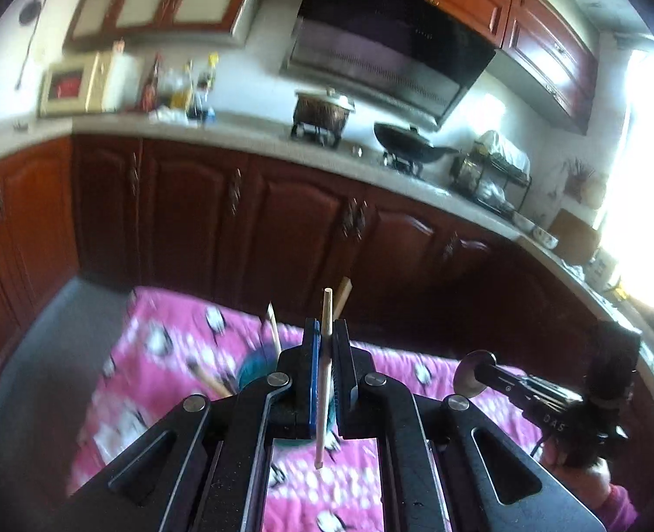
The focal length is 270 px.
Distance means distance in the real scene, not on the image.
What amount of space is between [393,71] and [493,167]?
29.29 inches

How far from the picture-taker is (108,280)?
948 millimetres

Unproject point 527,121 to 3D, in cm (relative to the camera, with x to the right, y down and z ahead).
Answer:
(134.6, -95.7, 122.0)

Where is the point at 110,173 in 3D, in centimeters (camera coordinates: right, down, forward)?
(-79.7, -34.1, 71.1)

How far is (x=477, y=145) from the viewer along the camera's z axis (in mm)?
1249

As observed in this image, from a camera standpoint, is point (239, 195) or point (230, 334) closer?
point (230, 334)

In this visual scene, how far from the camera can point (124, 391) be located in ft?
0.907

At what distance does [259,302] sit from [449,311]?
906 mm

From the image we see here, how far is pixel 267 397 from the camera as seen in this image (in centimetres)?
7.3

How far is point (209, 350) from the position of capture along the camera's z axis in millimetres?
380

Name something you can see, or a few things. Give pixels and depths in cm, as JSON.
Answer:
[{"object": "cloth", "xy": [161, 363], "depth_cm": 32.9}, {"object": "cup", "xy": [257, 367], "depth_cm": 27.3}, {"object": "round metal spoon bowl", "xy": [468, 378], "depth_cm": 21.5}]

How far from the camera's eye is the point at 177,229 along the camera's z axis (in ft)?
2.876

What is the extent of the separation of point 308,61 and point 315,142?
493 millimetres

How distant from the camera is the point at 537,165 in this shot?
4.509 feet

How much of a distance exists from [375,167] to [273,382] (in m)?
0.872

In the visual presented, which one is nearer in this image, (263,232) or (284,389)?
(284,389)

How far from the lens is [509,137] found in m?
1.282

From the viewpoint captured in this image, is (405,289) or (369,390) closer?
(369,390)
